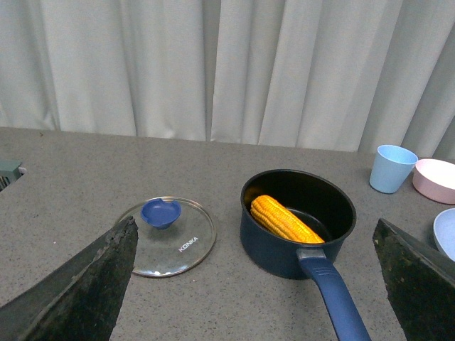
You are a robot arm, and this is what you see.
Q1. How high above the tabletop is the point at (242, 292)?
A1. 0.0 inches

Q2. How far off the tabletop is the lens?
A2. 13.7 inches

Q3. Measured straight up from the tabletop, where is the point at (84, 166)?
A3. 0.0 inches

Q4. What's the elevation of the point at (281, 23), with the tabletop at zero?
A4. 11.3 inches

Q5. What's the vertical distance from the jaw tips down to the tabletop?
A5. 10.9 inches

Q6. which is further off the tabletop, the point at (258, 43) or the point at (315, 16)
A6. the point at (315, 16)

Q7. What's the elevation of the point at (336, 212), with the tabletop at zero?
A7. 2.1 inches

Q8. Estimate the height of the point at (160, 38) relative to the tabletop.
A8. 9.5 inches

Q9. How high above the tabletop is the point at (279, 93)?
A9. 5.7 inches

